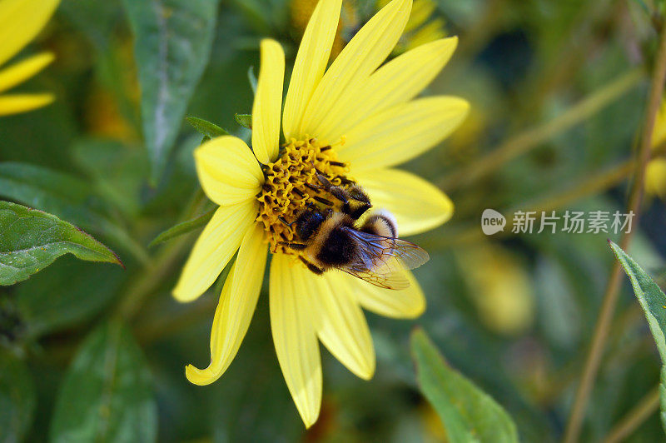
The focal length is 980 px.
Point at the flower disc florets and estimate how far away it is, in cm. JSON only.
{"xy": [297, 186], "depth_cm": 14.0}
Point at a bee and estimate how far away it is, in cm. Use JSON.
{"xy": [355, 242], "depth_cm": 14.0}
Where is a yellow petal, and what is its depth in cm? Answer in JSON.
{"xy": [296, 334], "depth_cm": 14.0}
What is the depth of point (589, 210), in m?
0.201
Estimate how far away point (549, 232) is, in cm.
19.6
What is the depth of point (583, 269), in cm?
19.8
